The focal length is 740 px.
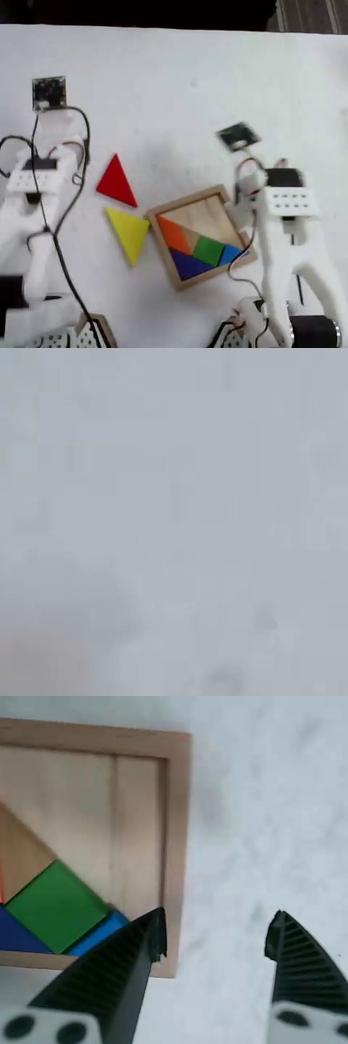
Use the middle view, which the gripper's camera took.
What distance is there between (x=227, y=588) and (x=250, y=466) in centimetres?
3.3

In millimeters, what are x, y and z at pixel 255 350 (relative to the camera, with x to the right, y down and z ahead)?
(22, -46, 204)

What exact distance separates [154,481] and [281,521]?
0.111 ft

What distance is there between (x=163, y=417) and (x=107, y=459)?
0.060ft

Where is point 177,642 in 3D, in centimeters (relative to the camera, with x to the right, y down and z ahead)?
(0.1, 2.9, 17.7)

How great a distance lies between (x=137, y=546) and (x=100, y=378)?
48 mm

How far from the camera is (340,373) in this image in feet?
0.66

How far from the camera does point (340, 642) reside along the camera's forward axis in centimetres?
17.5

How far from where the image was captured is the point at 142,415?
0.20m

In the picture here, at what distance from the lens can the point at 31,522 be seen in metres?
0.19

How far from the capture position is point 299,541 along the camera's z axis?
0.605ft

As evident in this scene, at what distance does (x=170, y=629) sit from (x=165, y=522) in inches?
1.08

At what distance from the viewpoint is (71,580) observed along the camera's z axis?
0.604 ft

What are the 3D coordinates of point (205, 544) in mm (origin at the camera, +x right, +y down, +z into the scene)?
(8, 5, 186)

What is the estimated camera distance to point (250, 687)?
0.17 meters

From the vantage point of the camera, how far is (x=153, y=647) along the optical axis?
177 mm

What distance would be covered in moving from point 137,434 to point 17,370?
0.120ft

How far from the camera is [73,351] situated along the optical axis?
0.680ft
